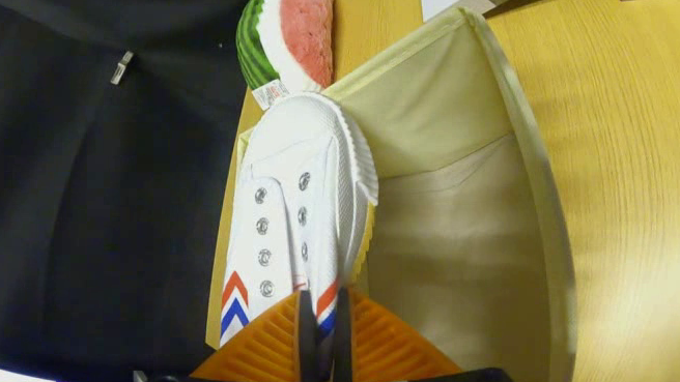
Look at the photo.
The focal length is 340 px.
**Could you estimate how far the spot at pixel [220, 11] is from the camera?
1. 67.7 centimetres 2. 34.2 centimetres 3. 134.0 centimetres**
1

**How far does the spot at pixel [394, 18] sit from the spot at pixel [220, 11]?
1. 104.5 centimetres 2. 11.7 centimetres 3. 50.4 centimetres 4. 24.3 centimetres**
3

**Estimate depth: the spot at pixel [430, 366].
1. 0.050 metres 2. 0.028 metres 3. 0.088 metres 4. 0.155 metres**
3

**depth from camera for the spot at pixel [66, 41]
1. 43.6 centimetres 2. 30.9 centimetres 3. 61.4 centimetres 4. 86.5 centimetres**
3

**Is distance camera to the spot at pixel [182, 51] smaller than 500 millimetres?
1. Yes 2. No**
2

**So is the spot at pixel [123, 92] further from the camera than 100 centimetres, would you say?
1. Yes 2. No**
2

